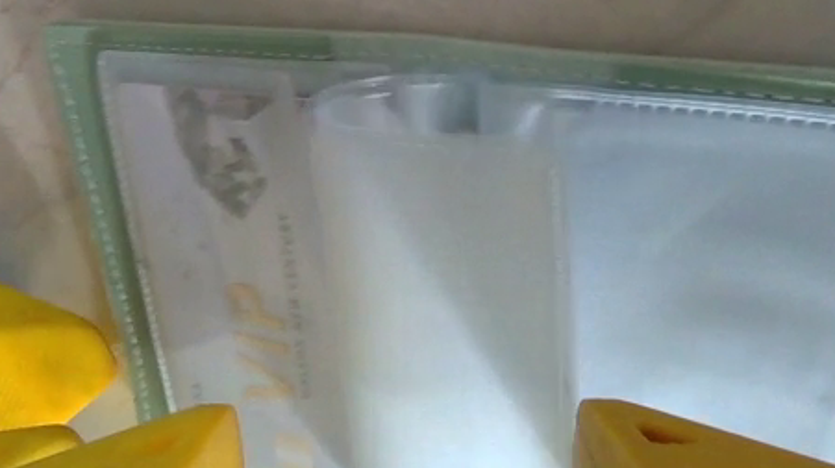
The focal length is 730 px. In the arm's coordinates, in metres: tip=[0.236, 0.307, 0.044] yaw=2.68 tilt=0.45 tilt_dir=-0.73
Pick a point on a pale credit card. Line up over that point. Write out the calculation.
Pale credit card: pixel (226, 278)
Spot straight below the gripper: (456, 366)
Error right in the picture: about -0.047 m
Error up in the picture: about 0.001 m
Picture right, in the arm's axes = (cos(yaw), sin(yaw)) = (cos(2.68), sin(2.68)) = (-0.895, 0.445)
Picture up, in the arm's axes = (-sin(yaw), cos(yaw)) = (-0.445, -0.895)
Move = error right * picture right + error up * picture up = -0.047 * (-0.895, 0.445) + 0.001 * (-0.445, -0.895) = (0.042, -0.022) m
New position = tip + move = (0.236, 0.307) + (0.042, -0.022) = (0.278, 0.285) m
Length of the move = sqrt(0.042^2 + (-0.022)^2) = 0.047 m
Already lined up (within 0.02 m)? 0.047 >= 0.02, so no
